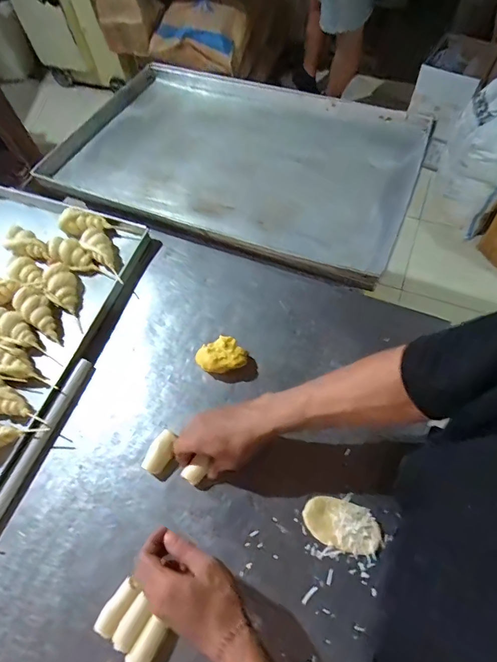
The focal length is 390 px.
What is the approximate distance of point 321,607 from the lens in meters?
0.47

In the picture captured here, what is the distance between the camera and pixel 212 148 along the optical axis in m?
0.83

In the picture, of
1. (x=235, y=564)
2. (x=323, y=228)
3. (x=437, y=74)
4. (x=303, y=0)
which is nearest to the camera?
(x=235, y=564)

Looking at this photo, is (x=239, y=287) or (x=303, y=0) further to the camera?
(x=303, y=0)

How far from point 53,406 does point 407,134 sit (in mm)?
852

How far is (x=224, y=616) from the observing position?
0.37 metres

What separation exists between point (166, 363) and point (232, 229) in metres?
0.26

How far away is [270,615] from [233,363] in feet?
1.04

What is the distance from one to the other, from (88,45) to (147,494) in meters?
2.44

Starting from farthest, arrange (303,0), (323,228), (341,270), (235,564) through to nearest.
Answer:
(303,0), (323,228), (341,270), (235,564)

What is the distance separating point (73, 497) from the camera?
1.792 ft

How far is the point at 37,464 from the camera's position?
1.874 ft

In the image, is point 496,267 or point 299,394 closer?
point 299,394

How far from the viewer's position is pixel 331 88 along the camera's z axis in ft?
7.42

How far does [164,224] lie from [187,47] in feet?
5.59

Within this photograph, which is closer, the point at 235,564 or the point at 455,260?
the point at 235,564

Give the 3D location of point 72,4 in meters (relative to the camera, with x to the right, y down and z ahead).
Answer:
(-0.864, -1.608, 1.935)

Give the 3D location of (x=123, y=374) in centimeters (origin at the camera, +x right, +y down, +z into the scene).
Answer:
(-20.1, 7.0, 63.2)

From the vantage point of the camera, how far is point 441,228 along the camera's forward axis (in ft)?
5.54

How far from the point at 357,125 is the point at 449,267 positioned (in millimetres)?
1081

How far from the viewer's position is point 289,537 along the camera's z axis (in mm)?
503

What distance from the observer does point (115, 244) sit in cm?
73.4

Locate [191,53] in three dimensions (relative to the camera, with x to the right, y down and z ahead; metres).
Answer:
(-0.283, -1.381, 1.960)
